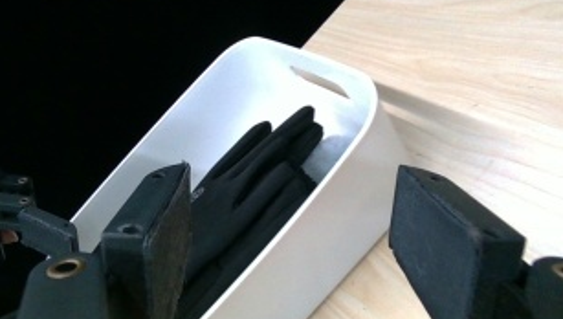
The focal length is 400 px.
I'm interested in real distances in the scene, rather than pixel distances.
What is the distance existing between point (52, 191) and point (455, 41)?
893 millimetres

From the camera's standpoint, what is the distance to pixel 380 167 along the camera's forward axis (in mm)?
236

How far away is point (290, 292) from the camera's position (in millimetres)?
238

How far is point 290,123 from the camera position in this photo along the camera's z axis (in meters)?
0.279

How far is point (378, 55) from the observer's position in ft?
1.293

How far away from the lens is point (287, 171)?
237 millimetres

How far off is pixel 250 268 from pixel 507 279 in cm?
14.8

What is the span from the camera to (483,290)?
7.2 centimetres

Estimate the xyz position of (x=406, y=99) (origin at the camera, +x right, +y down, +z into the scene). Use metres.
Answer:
(0.103, -0.050, 0.342)

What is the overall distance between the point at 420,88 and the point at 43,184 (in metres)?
0.864

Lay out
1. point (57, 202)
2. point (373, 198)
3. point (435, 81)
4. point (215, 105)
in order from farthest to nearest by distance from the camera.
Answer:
point (57, 202), point (215, 105), point (435, 81), point (373, 198)

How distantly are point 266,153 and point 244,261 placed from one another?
0.220 ft

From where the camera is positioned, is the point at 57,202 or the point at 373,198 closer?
the point at 373,198

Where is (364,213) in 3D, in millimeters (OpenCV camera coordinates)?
(50, 33, 247)

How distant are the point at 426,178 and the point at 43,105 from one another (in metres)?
0.925

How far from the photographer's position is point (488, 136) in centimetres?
28.2

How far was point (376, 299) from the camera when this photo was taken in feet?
0.851

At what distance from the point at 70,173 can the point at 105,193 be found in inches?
25.41

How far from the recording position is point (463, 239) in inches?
2.93

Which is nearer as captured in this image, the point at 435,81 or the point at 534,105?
the point at 534,105

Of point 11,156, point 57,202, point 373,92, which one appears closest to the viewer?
point 373,92

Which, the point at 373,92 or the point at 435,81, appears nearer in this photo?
the point at 373,92

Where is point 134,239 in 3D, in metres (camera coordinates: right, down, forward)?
(-0.025, 0.014, 0.066)
